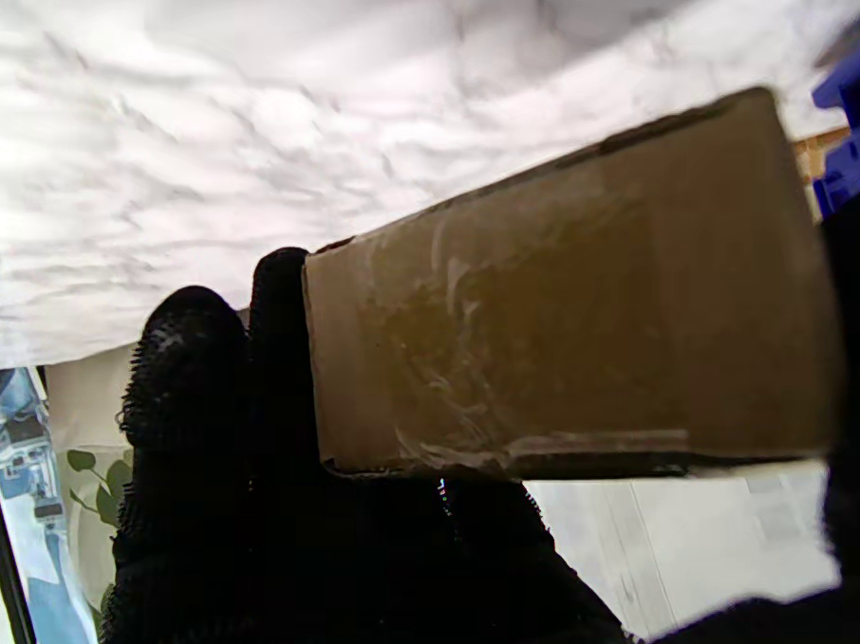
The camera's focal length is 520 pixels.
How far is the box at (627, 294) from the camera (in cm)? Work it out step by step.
True size ~ 7.5 cm
Opposite edges: (311, 338), (826, 267)
Size in pixels = sqrt((826 - 311)**2 + (338 - 267)**2) = 520 px
Depth = focal length * true size / size in pixels = 520 * 7.5 / 520 = 7.5 cm
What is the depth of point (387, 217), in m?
0.352
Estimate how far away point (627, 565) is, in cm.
57.0
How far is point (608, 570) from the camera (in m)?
0.571
